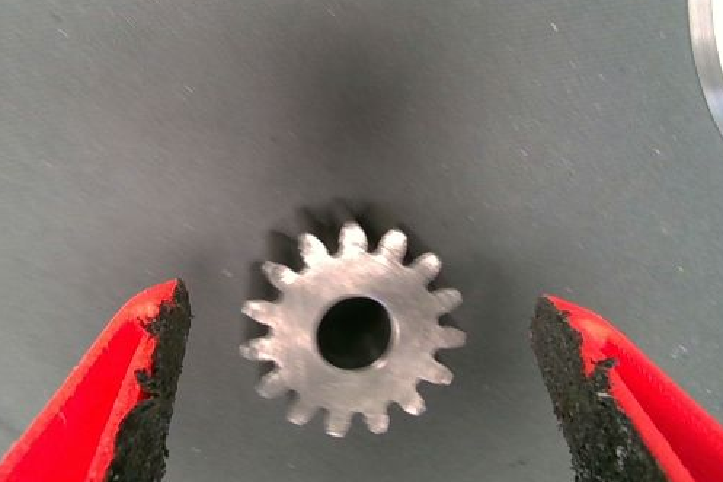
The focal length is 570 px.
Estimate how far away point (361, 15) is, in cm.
12.1
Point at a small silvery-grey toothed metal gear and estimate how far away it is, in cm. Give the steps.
Pixel: (355, 335)
Opposite edges: (305, 235), (389, 403)
Size in pixels = √((389 - 305)² + (403 - 235)²) = 188 px
Physical size ≈ 3.9 cm
Depth = focal length · physical size / size in pixels = 570 · 3.9 / 188 = 11.8 cm
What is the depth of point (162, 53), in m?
0.119
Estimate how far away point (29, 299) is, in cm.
12.3
